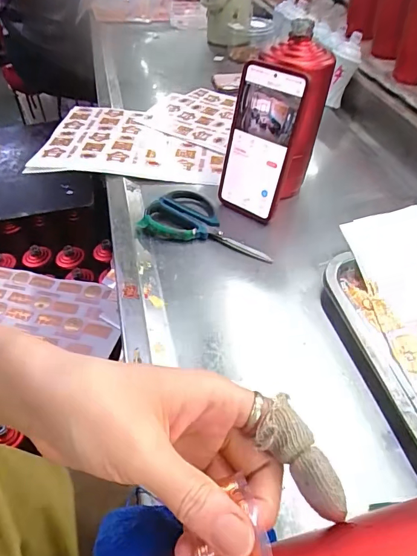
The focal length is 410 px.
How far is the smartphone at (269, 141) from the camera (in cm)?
48.0
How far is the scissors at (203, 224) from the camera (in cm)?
49.9
